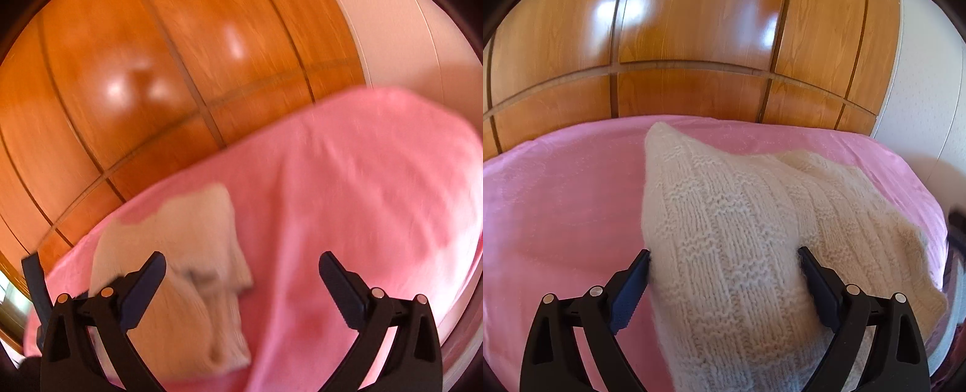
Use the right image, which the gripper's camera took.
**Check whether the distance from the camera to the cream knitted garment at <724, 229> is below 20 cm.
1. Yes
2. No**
1.

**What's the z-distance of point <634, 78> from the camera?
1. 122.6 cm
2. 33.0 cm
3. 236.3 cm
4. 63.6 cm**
2.

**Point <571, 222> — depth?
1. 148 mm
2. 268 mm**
1.

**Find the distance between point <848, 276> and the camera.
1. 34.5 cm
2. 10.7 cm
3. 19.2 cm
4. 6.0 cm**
2.

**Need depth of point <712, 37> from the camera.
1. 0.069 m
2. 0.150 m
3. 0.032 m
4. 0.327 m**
4.

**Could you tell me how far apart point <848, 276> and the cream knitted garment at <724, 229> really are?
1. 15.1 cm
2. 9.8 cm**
2.

